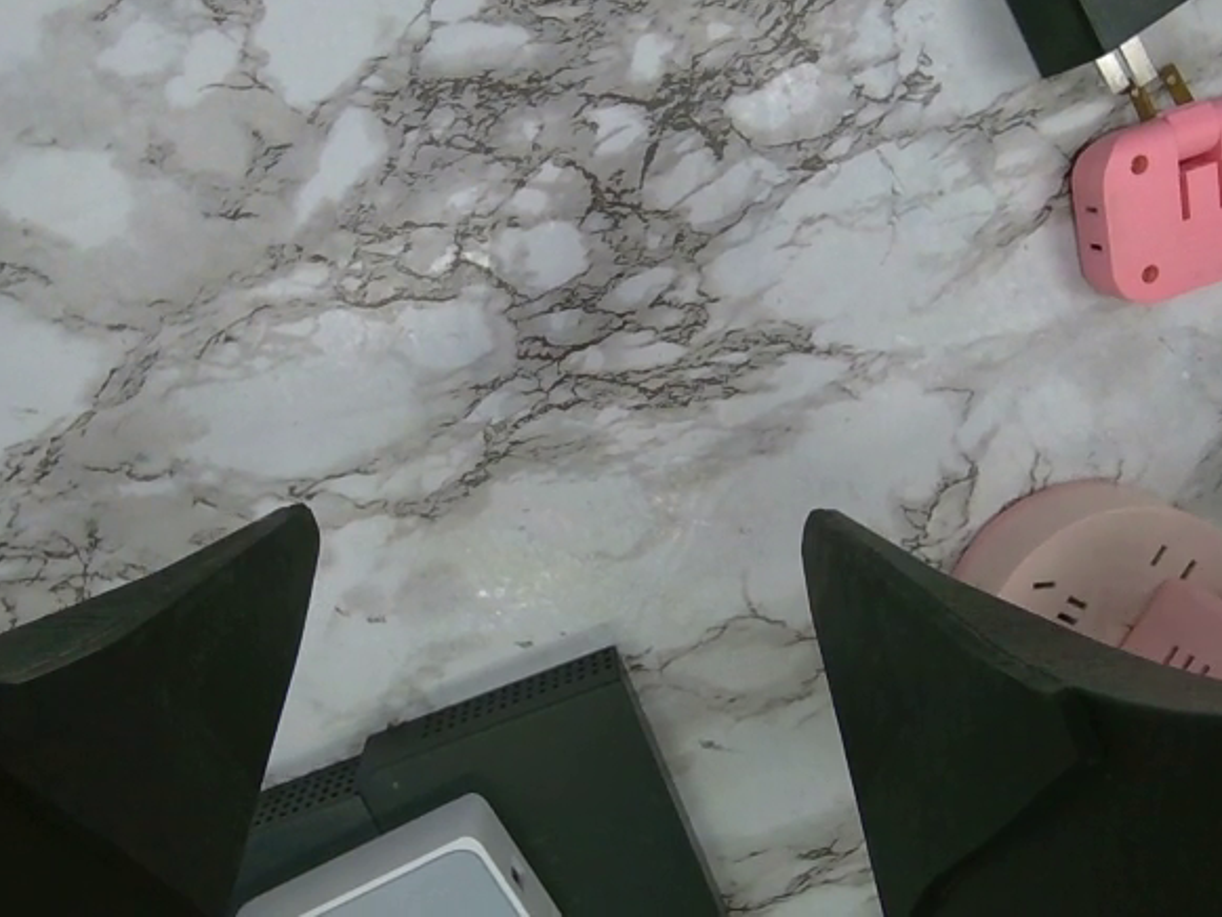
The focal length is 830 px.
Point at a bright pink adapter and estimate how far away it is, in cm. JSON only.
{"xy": [1166, 192], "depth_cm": 26.0}
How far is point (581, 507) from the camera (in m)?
0.292
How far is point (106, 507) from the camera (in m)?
0.283
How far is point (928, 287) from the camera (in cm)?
28.1
